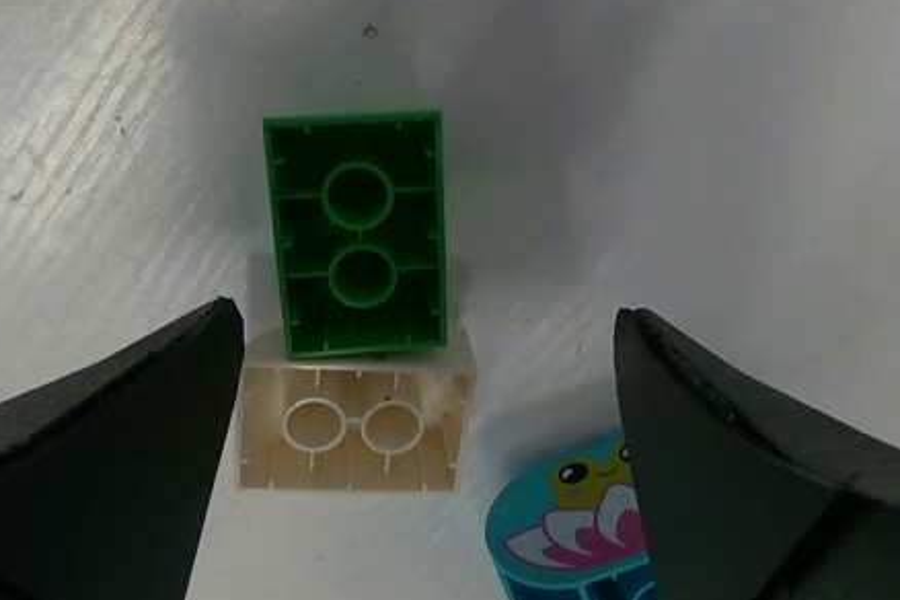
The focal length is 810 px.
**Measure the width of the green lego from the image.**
3.1 cm

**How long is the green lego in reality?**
4.7 cm

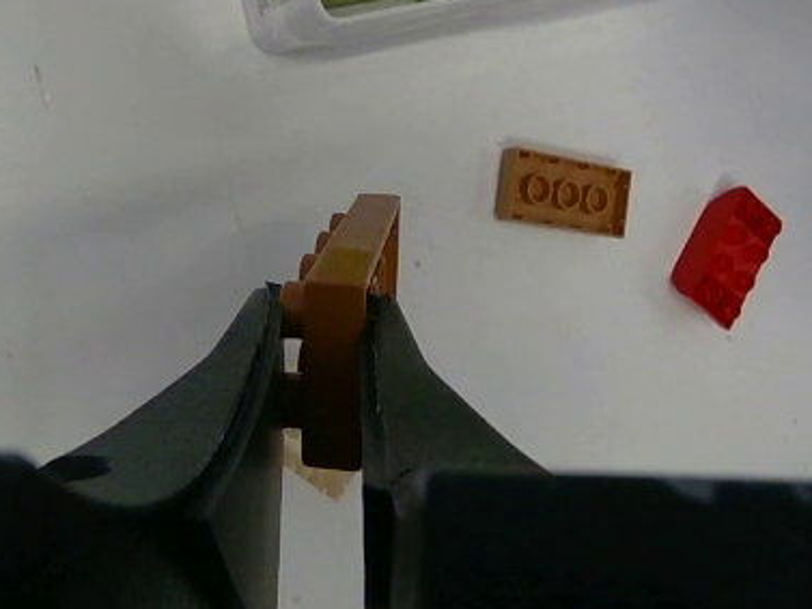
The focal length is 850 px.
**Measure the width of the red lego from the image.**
3.6 cm

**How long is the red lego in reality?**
6.0 cm

